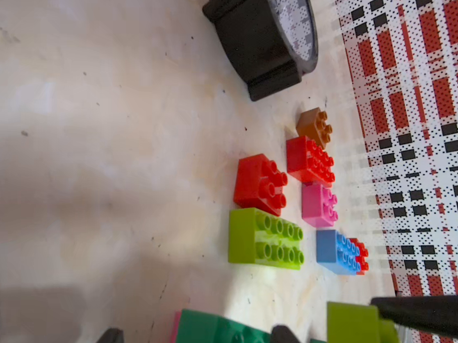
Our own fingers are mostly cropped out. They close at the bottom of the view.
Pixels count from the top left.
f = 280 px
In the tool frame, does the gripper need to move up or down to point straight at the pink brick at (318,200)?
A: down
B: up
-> A
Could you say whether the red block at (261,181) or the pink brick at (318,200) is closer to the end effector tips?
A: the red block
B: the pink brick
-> A
